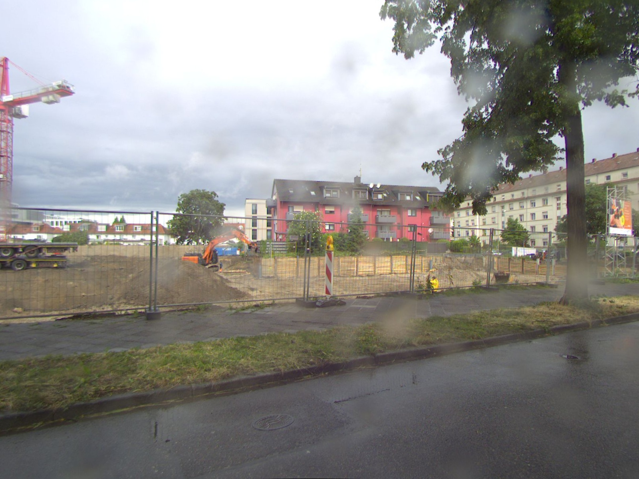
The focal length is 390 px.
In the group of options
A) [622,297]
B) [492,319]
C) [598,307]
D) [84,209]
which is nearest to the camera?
[84,209]

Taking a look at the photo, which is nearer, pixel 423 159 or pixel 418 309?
pixel 418 309

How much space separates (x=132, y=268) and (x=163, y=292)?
3.72m

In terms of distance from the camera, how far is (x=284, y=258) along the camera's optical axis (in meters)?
47.5

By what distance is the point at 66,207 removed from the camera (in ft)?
22.6

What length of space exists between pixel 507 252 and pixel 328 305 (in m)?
66.6

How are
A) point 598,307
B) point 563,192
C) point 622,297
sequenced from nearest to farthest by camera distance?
point 598,307 → point 563,192 → point 622,297

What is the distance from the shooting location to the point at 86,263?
30662 millimetres

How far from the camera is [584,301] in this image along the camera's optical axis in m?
9.27

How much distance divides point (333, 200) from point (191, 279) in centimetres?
4220

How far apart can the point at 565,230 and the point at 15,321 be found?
2444 cm

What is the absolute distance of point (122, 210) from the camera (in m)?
7.24

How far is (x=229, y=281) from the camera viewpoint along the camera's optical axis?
121 ft

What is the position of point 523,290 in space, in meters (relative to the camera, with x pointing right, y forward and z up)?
(6.28, 12.20, -1.52)

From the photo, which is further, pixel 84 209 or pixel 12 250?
pixel 12 250

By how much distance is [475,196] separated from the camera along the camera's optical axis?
32.7 ft

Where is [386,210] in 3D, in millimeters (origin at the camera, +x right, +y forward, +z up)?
(12716, 74303, 5161)

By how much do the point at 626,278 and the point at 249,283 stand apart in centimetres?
2776

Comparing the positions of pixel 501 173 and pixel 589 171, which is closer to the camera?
pixel 501 173

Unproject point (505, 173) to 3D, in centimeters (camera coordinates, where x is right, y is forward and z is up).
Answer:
(445, 950, 153)

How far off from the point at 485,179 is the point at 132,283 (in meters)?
25.6

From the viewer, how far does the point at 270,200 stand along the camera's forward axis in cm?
7106

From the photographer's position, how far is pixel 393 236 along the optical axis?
2921 inches
